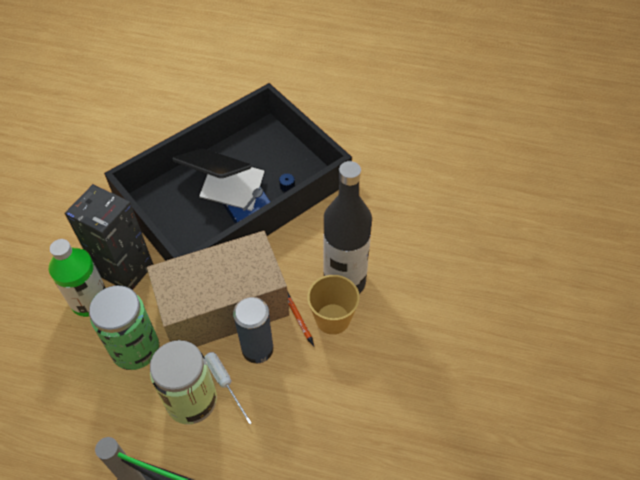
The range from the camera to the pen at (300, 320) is 115.3 cm.
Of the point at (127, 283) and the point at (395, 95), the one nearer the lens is the point at (127, 283).
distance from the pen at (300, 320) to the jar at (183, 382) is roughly 26.3 cm
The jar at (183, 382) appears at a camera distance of 95.3 cm.
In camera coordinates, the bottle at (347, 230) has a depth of 102.8 cm.
